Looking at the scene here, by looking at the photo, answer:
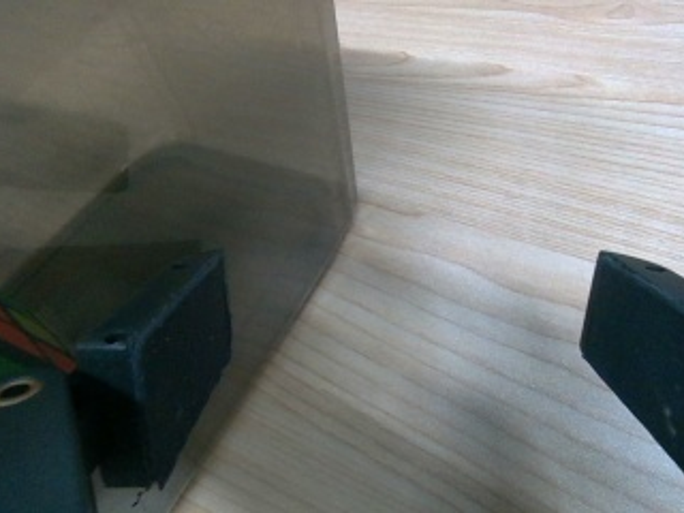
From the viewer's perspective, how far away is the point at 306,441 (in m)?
0.133

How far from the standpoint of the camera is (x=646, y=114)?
0.177 m

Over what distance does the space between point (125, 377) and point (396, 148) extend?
0.155 metres

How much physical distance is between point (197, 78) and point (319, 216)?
0.063m

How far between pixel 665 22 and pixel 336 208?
18.4 cm

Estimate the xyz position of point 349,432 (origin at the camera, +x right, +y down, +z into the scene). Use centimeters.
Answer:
(0.2, 5.0, 13.2)

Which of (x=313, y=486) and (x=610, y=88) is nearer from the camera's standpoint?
(x=313, y=486)

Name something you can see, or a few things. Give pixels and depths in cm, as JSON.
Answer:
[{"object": "table", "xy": [569, 137], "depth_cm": 17.9}, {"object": "box wall", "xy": [122, 161], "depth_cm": 7.7}]

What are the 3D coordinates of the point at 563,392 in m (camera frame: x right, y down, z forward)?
(0.061, 0.037, 0.125)

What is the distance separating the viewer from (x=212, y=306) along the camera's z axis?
8.8cm

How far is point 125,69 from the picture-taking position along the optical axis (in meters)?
0.084

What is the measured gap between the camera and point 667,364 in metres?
0.071

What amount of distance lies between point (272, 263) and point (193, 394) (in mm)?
60

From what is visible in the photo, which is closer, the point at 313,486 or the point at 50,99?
the point at 50,99

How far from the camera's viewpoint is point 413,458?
124mm

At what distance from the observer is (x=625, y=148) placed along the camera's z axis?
170 millimetres

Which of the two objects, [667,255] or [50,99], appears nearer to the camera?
[50,99]

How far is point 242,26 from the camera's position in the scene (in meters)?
0.102
